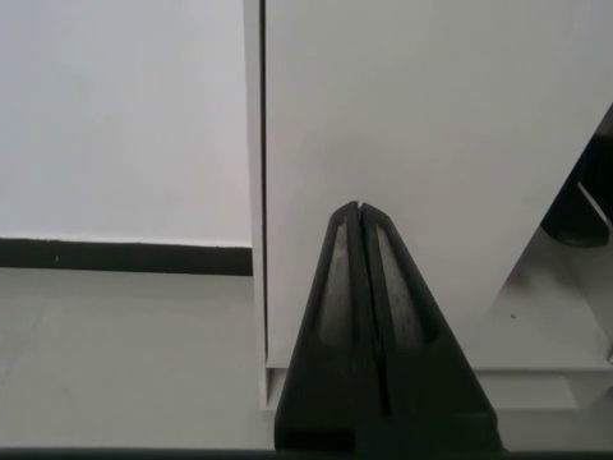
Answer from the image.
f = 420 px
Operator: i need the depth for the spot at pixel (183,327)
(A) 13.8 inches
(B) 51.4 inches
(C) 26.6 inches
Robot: C
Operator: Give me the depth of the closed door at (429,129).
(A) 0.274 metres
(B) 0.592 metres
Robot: A
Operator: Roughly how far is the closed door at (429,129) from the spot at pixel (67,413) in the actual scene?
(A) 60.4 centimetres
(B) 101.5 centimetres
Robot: A
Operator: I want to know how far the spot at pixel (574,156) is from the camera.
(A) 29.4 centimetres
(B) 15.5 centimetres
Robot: A
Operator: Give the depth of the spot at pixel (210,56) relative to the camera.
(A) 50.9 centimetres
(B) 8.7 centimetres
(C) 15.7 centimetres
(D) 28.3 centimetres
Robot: A
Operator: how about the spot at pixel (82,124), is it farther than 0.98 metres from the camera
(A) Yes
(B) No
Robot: B
